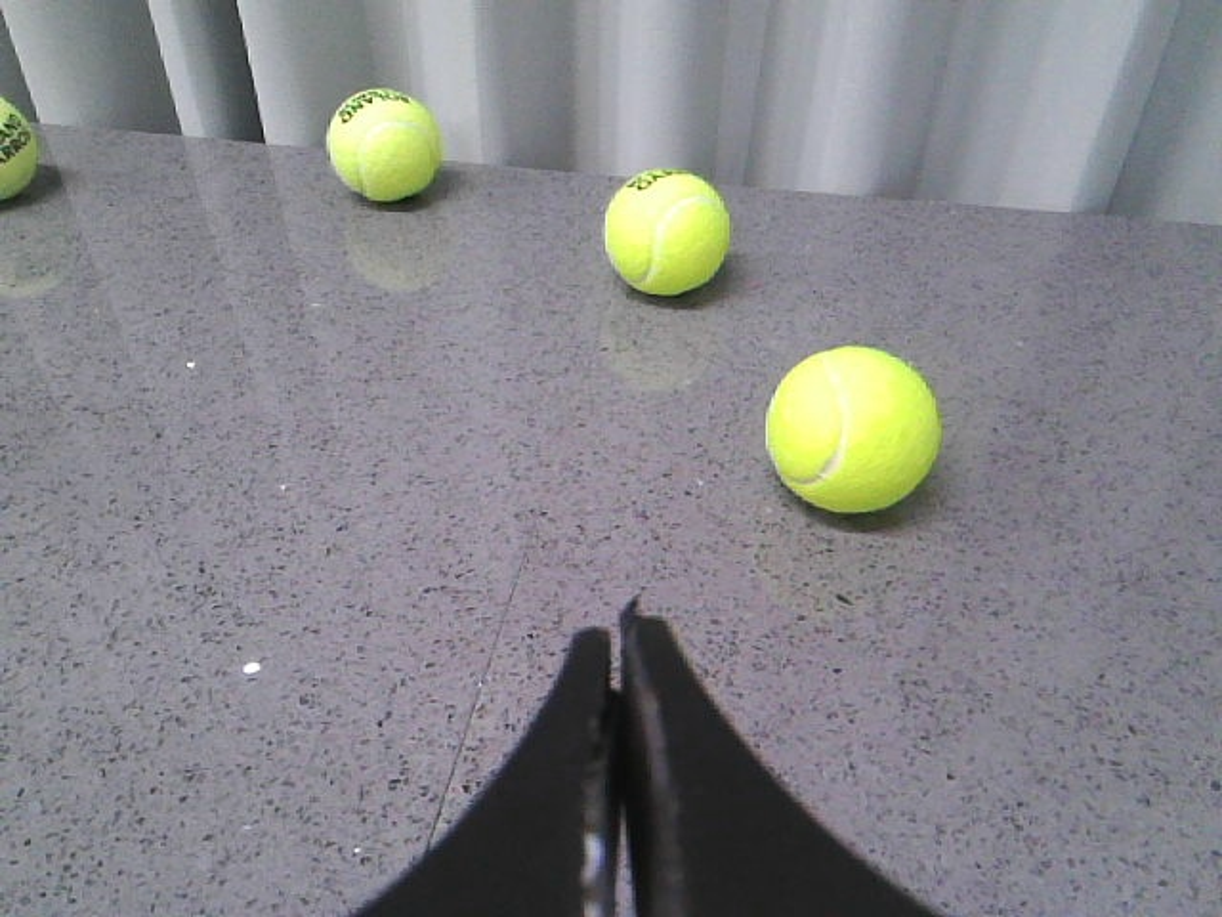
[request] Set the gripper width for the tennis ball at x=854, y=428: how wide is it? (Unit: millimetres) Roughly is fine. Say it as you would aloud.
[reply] sixty-six millimetres
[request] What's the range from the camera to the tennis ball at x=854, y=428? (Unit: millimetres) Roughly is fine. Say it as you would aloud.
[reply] three hundred fifty-three millimetres
